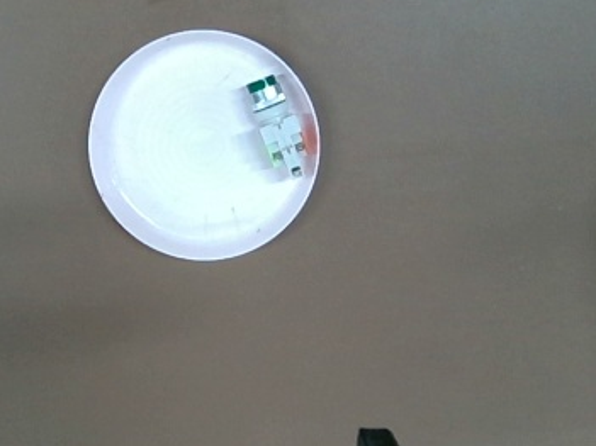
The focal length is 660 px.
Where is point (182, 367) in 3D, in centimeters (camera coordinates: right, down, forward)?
(-10.2, 12.7, 57.6)

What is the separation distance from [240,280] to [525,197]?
24.8cm

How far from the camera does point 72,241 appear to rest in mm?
541

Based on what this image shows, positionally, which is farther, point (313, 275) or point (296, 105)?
point (313, 275)

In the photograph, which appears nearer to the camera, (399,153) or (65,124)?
(65,124)

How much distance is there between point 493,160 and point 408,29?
0.424 ft

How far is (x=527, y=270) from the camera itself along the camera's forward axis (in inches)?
23.28

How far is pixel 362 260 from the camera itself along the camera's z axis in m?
0.573

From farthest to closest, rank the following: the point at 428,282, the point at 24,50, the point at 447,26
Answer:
the point at 428,282
the point at 447,26
the point at 24,50

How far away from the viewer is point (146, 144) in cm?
52.9

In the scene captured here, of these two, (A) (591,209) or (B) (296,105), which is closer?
(B) (296,105)

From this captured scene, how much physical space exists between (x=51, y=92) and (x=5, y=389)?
0.267 m

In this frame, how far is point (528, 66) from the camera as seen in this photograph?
0.554 meters

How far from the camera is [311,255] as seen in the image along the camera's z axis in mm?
567

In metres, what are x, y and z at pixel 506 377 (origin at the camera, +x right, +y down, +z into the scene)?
(0.180, 0.135, 0.611)

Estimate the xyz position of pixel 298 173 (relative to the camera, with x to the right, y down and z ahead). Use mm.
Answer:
(-1, -39, 519)

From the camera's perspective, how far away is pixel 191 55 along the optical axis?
0.516m

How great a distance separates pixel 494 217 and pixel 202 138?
0.832 feet

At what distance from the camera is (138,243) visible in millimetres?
548

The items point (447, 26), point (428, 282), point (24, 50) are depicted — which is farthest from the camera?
point (428, 282)

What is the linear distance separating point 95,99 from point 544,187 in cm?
37.8

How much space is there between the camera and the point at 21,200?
0.528 m

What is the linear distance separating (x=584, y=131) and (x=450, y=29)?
141mm
